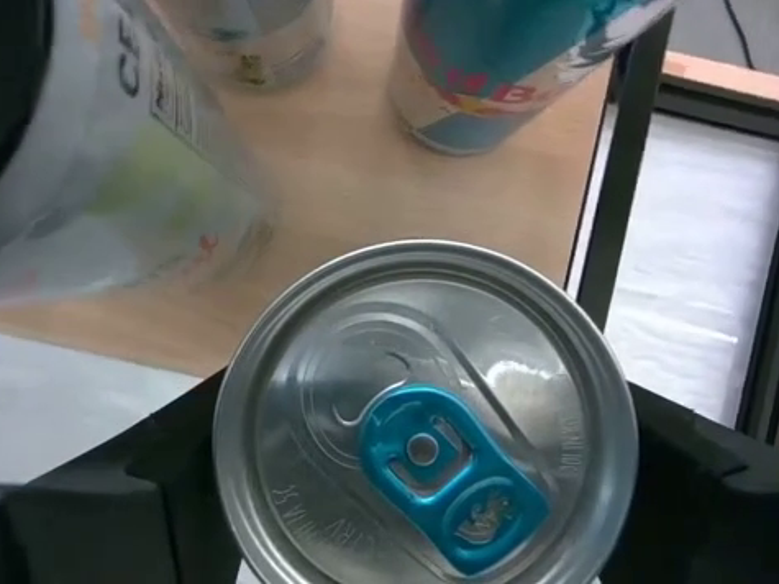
- What forward distance along the approach axis separates the fingertips from the silver-and-blue canned beverage seen at (261, 31)? Measure in inches.
- Approximately 3 inches.
- To grab the silver-and-blue canned beverage seen at (261, 31), do I steer left or right?
- Left.
- Robot, is the tall silver can seen at (425, 437) under 2.1 inches from your finger tips?
- Yes.
- Find how much the silver-and-blue canned beverage seen at (261, 31) is above or below the end effector axis, per the wrist camera. Measure in inches.
- 3 inches up.
